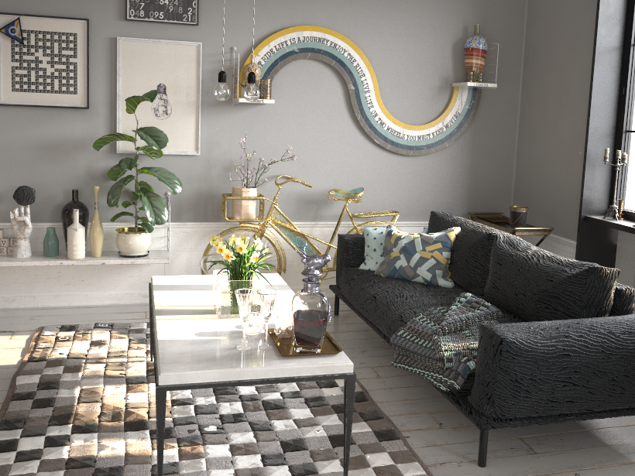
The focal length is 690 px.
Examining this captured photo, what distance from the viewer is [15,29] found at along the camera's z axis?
4493 millimetres

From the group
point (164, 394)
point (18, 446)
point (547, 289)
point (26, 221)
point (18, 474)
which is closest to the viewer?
point (164, 394)

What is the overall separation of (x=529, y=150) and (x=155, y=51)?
2978 millimetres

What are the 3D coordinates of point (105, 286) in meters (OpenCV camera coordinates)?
(-1.52, 0.35, 5.00)

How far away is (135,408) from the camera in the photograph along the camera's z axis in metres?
3.29

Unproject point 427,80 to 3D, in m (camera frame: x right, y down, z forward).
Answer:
(0.86, -1.24, 5.32)

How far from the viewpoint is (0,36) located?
4.49 metres

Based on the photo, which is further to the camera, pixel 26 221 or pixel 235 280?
pixel 26 221

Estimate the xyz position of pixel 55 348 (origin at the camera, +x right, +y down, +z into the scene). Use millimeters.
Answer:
(-1508, 634, 4024)

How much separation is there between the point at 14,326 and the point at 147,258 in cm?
92

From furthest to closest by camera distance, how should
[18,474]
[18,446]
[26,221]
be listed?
[26,221] > [18,446] > [18,474]

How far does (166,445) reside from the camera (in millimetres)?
2943

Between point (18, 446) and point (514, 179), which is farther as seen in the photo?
point (514, 179)

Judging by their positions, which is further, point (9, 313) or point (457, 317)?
point (9, 313)

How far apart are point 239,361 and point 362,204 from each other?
2967 mm

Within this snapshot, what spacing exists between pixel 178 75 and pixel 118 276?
1.51m

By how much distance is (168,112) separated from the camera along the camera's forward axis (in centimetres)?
485

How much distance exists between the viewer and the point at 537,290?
3.33 m

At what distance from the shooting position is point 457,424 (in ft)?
10.8

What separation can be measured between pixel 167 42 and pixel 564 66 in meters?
2.88

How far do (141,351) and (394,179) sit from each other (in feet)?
7.90

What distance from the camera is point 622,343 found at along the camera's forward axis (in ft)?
9.50

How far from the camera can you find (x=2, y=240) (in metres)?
4.67
